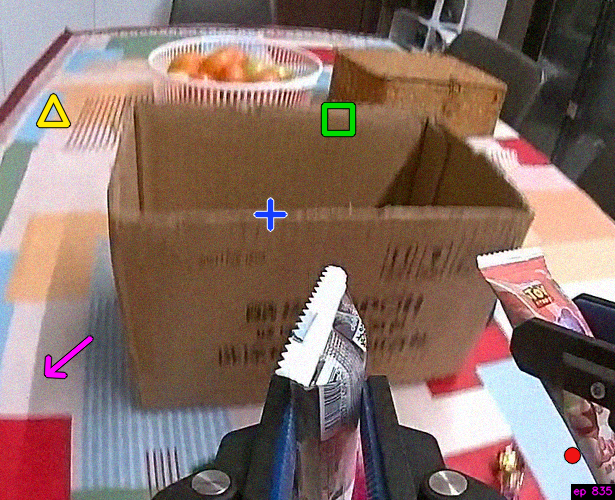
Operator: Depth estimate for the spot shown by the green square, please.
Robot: About 35.8 centimeters
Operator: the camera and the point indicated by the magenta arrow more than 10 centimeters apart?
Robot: Yes
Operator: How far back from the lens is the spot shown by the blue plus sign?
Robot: About 22.7 centimeters
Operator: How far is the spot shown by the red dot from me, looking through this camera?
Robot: About 30.4 centimeters
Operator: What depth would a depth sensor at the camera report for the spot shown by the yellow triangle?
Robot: About 65.9 centimeters
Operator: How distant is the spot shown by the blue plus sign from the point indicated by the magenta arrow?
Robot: About 21.6 centimeters
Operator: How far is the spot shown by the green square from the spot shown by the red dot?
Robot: About 30.8 centimeters
